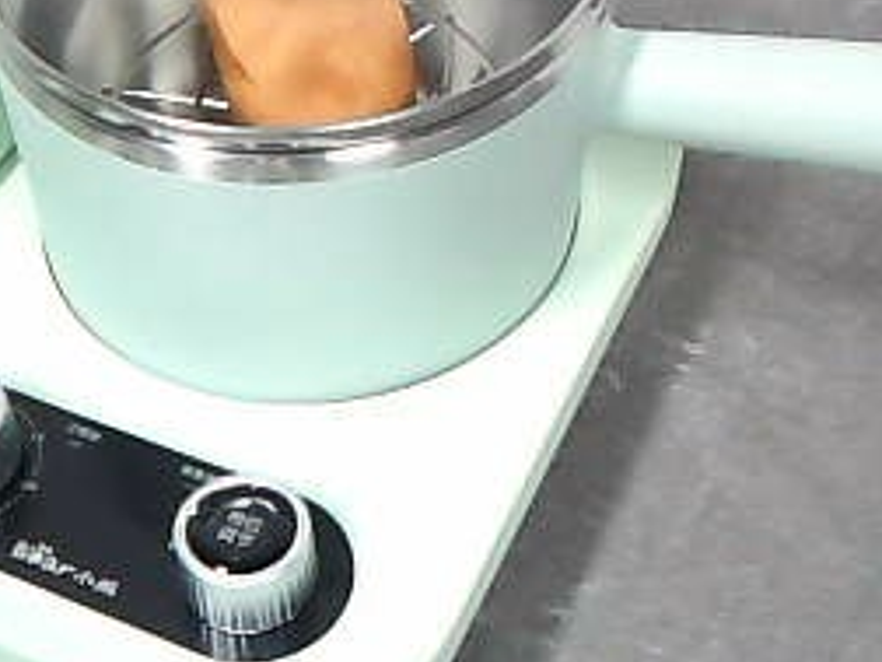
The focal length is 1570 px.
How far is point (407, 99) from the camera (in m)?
0.40
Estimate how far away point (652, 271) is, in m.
0.51
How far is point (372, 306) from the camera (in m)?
0.39
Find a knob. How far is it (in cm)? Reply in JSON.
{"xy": [239, 537], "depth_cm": 36.5}
